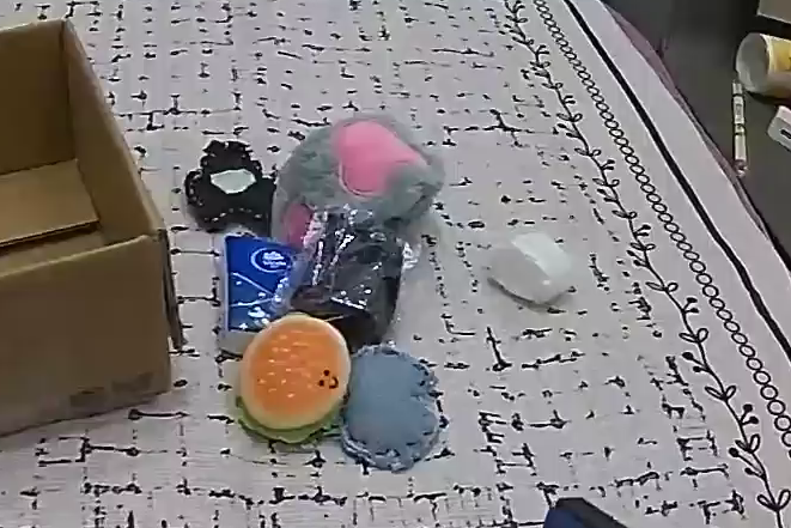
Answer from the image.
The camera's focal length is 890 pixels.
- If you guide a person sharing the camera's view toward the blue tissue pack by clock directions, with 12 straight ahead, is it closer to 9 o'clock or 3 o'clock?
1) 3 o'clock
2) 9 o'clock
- 2
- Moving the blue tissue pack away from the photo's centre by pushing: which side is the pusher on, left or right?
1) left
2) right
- 2
